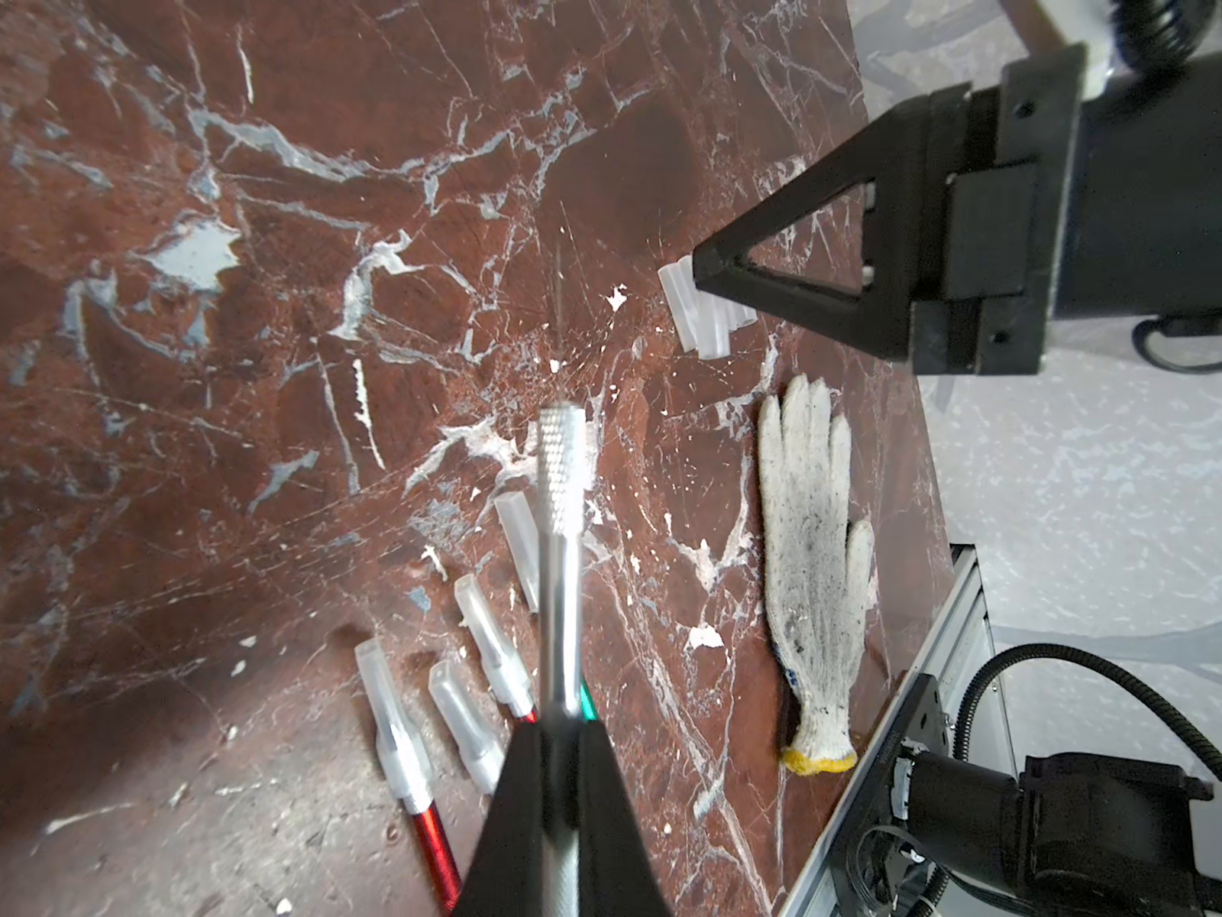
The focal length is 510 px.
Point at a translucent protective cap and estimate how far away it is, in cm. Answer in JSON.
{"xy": [396, 737], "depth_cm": 14.3}
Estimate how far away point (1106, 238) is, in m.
0.127
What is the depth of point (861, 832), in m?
0.319
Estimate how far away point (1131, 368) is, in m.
0.452
